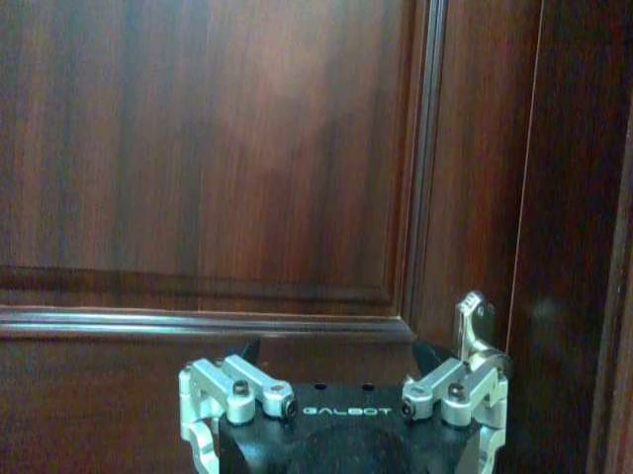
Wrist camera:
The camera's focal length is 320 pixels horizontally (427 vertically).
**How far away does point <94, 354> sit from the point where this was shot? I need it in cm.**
28.2 centimeters from the camera.

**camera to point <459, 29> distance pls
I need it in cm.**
Depth: 33.3 centimeters.

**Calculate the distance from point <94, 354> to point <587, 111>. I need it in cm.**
~48.3 centimeters

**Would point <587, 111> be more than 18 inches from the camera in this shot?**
No

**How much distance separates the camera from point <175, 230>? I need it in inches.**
Looks like 11.5 inches.

